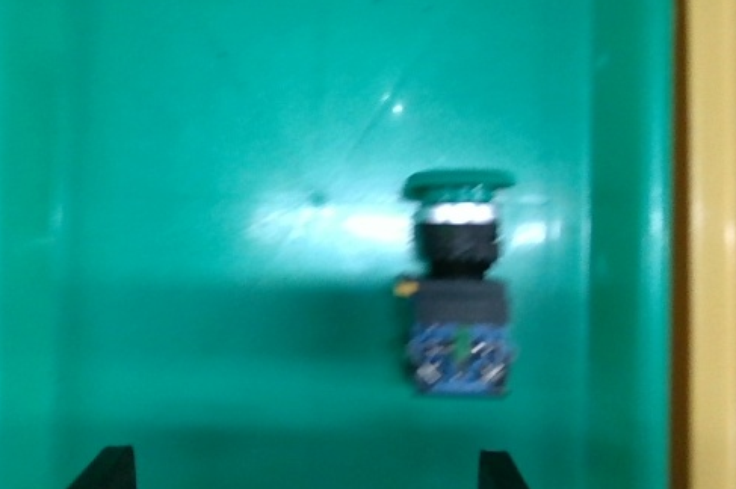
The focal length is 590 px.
What sign is the green tray at (221, 73)'s horizontal offset from centre if leftward counts as positive, negative or positive?
Positive
If the robot turned its wrist camera as little as possible so that the green tray at (221, 73) just slipped out of view, would it turn left or right?
Right
